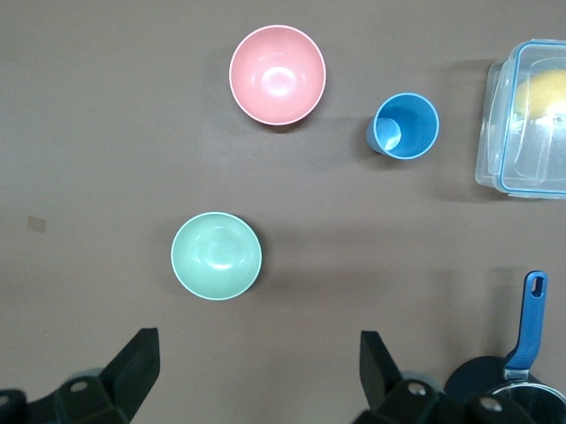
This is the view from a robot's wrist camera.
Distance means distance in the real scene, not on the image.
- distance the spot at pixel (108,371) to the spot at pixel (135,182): 0.484 m
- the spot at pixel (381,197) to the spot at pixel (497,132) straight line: 0.183 m
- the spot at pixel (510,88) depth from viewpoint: 0.453 m
